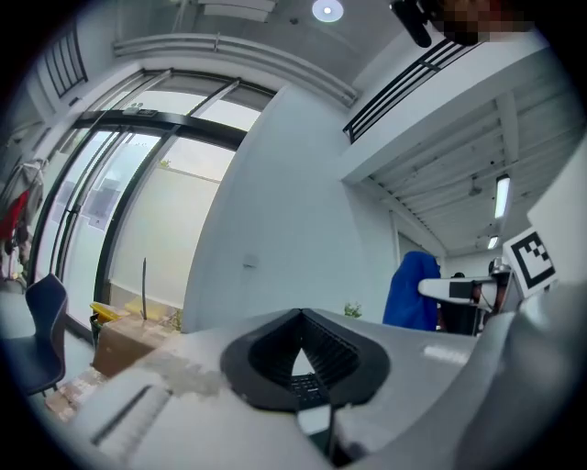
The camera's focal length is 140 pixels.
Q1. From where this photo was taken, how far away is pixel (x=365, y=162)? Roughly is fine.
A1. 1.3 m.

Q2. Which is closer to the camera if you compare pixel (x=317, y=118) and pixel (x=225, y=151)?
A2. Pixel (x=225, y=151).

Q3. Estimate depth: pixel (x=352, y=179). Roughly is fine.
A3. 1.6 m.

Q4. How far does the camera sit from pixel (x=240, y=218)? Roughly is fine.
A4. 1.0 m.

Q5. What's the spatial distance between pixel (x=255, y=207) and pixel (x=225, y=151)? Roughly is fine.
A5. 1.1 m.

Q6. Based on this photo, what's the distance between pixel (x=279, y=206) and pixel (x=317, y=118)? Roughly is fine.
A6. 1.8 m.

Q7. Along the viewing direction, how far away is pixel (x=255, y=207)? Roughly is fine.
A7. 1.1 m.

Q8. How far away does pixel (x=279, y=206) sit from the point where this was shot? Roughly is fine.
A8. 1.1 m.

